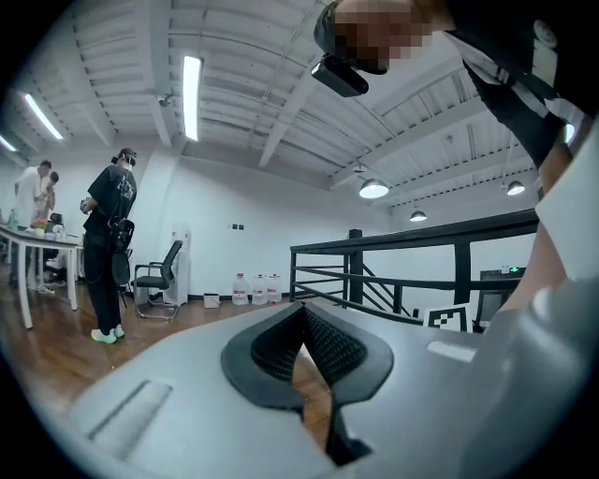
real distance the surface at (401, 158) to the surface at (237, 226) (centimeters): 362
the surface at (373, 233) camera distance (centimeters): 430
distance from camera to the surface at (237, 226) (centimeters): 240
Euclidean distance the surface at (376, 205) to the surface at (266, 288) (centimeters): 442
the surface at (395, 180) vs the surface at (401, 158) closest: surface at (401, 158)
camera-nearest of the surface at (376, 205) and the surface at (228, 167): surface at (228, 167)
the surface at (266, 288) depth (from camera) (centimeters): 231
